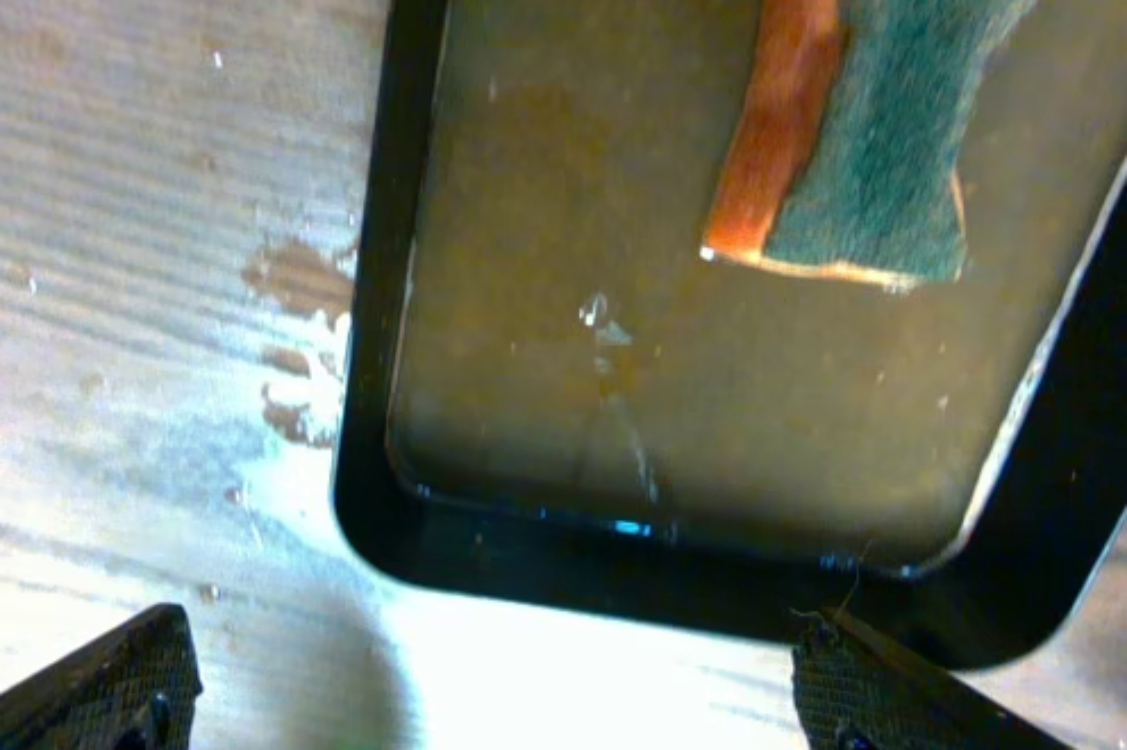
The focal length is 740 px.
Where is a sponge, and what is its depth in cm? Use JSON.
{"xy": [862, 221], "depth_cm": 15.9}
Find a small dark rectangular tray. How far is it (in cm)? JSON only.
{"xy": [973, 610], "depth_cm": 20.1}
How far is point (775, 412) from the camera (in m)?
0.206
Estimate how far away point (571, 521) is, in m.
0.218
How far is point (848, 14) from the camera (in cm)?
14.7
